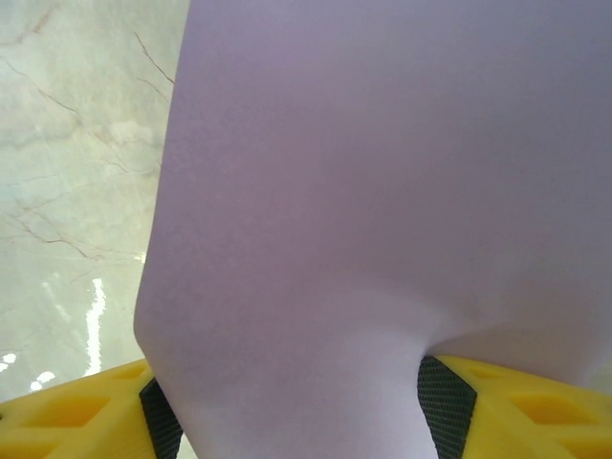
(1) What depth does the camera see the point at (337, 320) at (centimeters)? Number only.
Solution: 9.1
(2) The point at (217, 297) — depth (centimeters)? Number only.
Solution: 9.0
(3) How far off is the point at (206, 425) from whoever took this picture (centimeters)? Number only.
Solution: 9.3
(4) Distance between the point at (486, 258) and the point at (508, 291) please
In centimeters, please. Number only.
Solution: 0.8
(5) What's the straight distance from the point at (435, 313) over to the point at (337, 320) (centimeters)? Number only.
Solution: 2.3
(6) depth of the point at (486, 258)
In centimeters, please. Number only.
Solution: 7.7
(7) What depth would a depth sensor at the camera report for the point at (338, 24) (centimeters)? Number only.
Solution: 7.1
